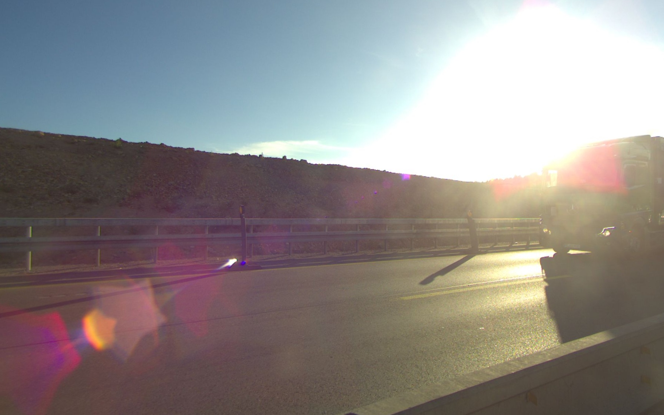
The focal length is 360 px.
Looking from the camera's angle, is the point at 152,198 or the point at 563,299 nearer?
the point at 563,299

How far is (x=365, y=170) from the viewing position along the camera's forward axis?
25609 millimetres

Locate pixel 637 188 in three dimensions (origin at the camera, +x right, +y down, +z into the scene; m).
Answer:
(9.87, -0.60, 11.73)

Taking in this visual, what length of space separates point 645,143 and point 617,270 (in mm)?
6076

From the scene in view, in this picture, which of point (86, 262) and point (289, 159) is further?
point (289, 159)

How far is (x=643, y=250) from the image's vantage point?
42.1 feet

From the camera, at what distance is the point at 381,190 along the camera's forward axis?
23.7 metres

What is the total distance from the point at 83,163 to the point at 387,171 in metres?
18.5

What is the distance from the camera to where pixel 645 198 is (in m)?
12.1

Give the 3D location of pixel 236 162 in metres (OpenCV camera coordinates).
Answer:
(-5.26, -2.40, 20.23)

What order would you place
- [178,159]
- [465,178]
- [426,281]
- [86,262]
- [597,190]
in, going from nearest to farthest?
[426,281], [86,262], [597,190], [178,159], [465,178]

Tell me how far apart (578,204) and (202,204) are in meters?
14.3

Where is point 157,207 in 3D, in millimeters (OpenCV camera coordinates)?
(-7095, 4, 14873)

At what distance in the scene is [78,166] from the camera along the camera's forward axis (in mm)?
15539

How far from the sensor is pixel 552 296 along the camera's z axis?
6.13 meters

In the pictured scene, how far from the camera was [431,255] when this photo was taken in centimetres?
1124

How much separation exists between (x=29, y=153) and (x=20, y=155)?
1.07ft

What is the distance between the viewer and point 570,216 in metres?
12.8

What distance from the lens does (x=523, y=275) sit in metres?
7.83

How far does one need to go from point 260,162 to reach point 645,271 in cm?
1742

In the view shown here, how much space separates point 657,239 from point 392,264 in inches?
424

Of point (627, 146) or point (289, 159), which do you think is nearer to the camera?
point (627, 146)

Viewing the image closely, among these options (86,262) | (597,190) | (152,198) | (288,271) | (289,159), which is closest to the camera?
(288,271)
